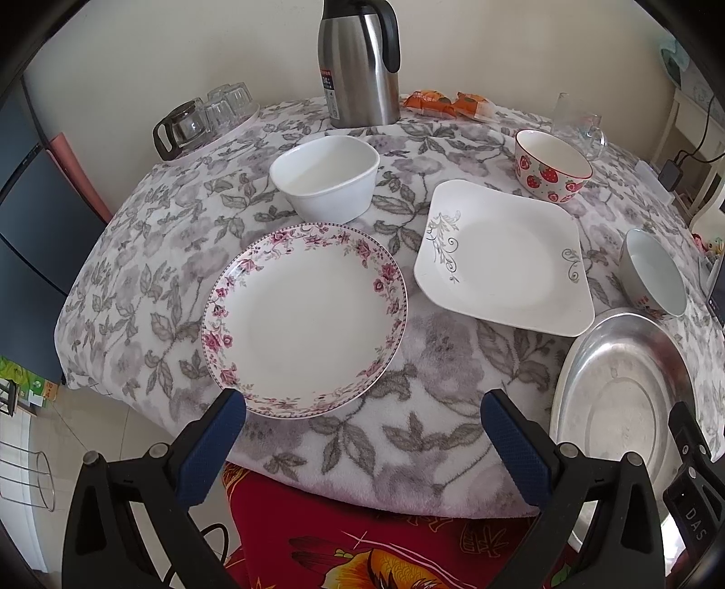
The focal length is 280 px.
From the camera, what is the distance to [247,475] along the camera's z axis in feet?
0.614

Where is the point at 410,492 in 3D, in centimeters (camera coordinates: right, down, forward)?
(3.5, 12.9, 16.7)

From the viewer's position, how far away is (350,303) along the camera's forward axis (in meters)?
0.242

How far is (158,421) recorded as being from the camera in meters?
0.209

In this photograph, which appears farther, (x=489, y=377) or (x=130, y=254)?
(x=130, y=254)

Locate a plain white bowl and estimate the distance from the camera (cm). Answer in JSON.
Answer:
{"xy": [326, 179], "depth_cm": 32.2}

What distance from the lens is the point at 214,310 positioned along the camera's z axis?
0.233 meters

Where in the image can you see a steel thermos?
(358,64)

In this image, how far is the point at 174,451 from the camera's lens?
62 mm

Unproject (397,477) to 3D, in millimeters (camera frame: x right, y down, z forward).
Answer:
(26, 119, 174)

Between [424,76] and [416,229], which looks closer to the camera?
[416,229]

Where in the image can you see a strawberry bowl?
(551, 166)

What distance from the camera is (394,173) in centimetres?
32.5

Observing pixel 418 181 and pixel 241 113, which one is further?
pixel 241 113

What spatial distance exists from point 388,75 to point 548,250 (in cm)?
35.0

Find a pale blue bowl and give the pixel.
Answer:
(653, 277)

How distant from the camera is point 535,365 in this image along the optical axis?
0.198 metres

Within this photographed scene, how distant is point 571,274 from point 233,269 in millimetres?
330

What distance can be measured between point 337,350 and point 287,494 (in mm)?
126

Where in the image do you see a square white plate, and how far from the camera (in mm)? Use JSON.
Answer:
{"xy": [503, 256], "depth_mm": 244}

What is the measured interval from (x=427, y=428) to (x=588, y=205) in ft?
1.219

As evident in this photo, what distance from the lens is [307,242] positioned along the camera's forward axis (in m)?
0.265
